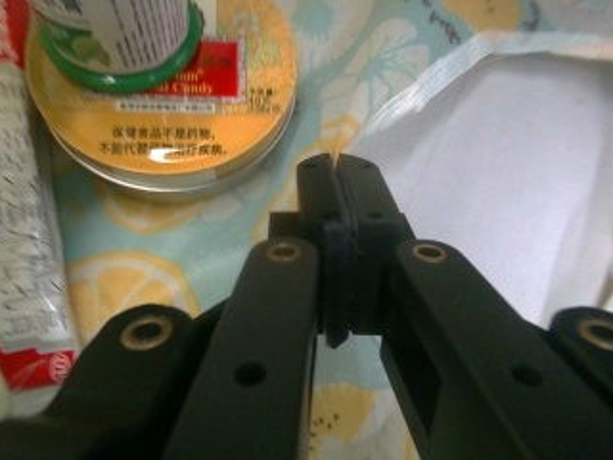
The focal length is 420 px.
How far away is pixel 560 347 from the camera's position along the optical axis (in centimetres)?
6.1

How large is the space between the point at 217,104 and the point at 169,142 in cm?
1.7

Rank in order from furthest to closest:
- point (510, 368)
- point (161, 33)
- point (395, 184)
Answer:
point (395, 184)
point (161, 33)
point (510, 368)

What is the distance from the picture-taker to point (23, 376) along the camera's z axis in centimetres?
9.7

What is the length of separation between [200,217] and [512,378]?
0.10 m

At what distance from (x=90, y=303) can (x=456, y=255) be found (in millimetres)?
95

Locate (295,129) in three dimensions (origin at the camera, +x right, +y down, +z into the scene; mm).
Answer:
(-3, -33, 136)

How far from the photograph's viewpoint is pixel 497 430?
0.157 feet

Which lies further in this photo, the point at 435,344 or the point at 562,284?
the point at 562,284

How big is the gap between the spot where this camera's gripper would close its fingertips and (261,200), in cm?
2.8

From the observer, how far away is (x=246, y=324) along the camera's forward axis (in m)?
0.06

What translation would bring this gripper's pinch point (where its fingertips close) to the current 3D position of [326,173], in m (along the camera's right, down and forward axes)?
(0.001, -0.010, -0.001)

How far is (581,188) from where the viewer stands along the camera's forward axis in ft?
0.49

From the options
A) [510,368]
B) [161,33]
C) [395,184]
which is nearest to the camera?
[510,368]

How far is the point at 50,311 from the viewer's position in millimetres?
99

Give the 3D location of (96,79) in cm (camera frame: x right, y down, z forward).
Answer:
(-5.3, -3.8, 10.3)

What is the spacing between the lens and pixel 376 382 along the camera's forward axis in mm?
120

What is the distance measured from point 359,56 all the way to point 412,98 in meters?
0.02

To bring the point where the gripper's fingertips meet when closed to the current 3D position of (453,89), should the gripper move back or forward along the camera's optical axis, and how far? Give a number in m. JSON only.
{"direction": "forward", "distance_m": 0.042}

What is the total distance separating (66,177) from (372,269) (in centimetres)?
9.4

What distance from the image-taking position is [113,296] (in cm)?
11.4

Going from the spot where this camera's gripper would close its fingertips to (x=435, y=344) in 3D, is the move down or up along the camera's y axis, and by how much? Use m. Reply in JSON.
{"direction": "down", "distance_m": 0.022}

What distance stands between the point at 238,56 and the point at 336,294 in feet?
0.24

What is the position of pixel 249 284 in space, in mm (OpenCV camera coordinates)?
(-10, 9, 71)

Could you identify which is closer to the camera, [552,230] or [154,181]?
[154,181]

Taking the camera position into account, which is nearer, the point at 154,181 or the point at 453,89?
the point at 154,181

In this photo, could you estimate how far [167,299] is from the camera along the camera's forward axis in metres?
0.12
